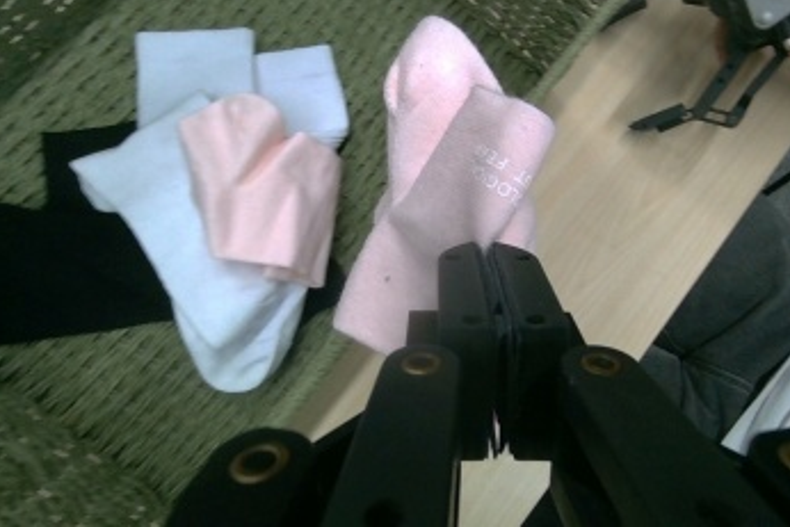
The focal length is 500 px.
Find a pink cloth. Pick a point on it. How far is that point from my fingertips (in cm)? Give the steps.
Where the fingertips would meet: at (478, 286), depth ≈ 11.4 cm
Pink cloth: at (265, 174), depth ≈ 26.5 cm
Ahead = object depth - fingertip depth = 26.5 - 11.4 = 15.1 cm
Right of the fingertips ≈ -10.1 cm
Down from the fingertips ≈ -5.0 cm
Distance = √(ahead² + right² + down²) = √(15.1² + (-10.1)² + (-5.0)²) = 18.8 cm
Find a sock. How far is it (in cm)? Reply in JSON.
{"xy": [464, 199], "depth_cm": 13.4}
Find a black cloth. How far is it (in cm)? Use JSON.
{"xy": [53, 277], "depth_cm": 27.5}
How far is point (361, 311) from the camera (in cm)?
15.6
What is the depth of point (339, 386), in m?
0.321
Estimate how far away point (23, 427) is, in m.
0.252
